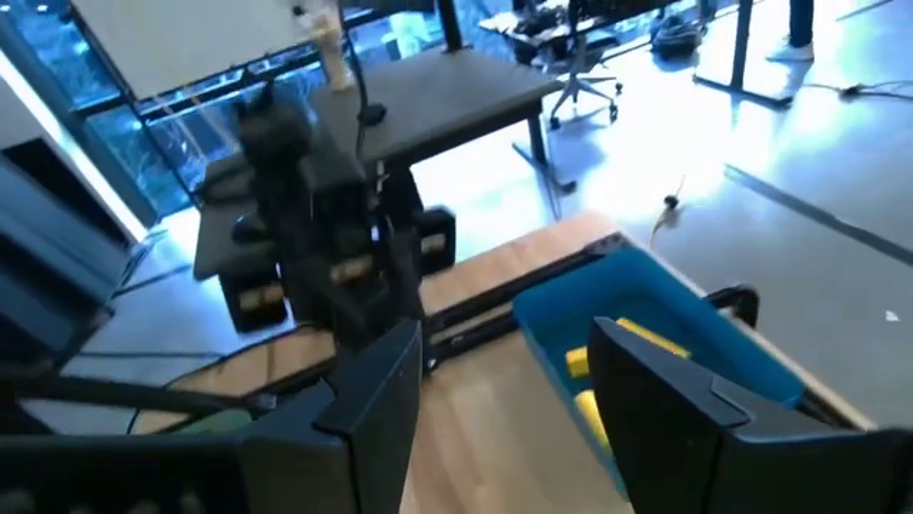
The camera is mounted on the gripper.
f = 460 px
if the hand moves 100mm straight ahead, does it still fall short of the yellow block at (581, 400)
yep
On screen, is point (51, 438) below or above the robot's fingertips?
below
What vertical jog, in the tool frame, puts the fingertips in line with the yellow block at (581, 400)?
down: 251mm
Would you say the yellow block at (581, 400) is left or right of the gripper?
right
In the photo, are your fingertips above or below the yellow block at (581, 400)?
above
